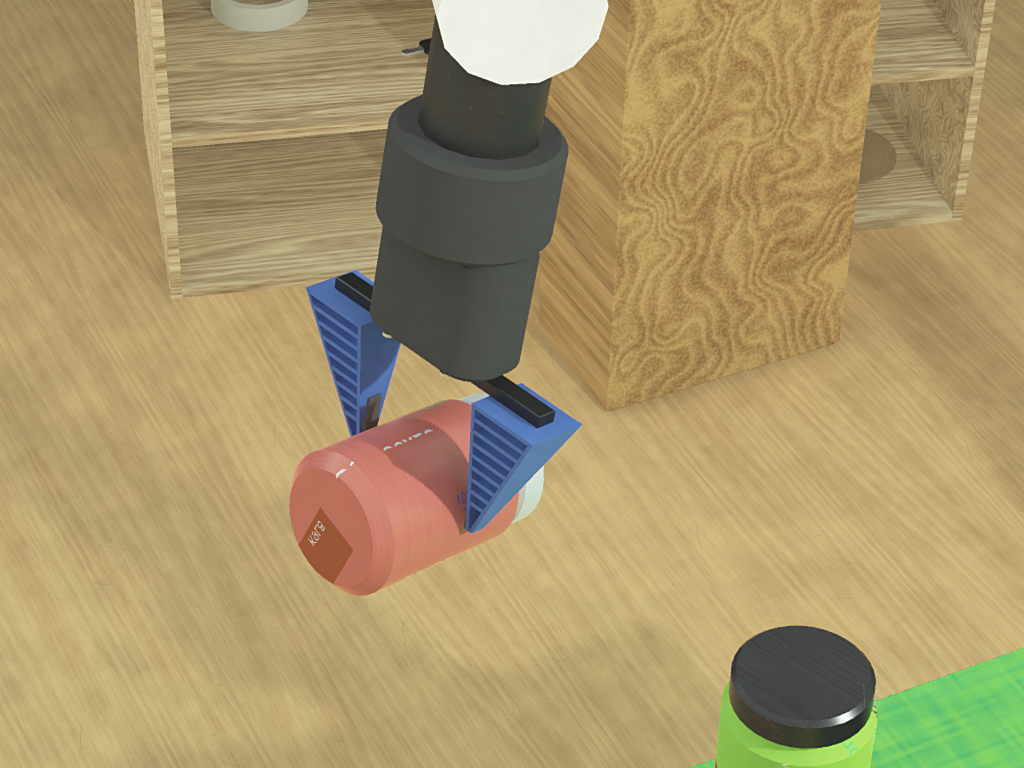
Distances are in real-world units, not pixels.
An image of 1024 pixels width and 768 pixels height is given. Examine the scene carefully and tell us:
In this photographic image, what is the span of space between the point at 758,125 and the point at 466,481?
116.1 cm

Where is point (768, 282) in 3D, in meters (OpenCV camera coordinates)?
(0.225, -0.089, 2.329)

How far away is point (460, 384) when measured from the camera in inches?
93.01

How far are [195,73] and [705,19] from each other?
21.38 inches

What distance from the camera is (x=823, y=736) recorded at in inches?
39.32

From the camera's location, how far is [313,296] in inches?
44.00

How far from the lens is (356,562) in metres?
1.09

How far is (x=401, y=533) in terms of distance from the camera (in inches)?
42.46

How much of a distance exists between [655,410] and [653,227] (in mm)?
192

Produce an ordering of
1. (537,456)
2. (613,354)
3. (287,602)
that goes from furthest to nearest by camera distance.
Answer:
(613,354), (287,602), (537,456)

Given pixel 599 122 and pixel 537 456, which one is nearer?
pixel 537 456

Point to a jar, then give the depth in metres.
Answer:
[798, 703], 1.002 metres

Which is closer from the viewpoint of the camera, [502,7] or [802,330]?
[502,7]

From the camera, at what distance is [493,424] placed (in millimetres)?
1063

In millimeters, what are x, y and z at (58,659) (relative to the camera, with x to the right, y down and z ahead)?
(-356, 216, 2080)

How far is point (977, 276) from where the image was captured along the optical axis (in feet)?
8.23

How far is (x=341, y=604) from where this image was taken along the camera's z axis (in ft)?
7.01

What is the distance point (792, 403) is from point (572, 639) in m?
0.36
